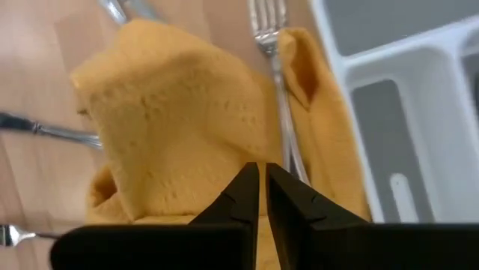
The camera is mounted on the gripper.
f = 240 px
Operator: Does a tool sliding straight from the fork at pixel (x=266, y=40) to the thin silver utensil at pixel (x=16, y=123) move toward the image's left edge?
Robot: yes
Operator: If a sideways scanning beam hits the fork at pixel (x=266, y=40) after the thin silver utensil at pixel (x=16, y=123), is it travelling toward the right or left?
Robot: right
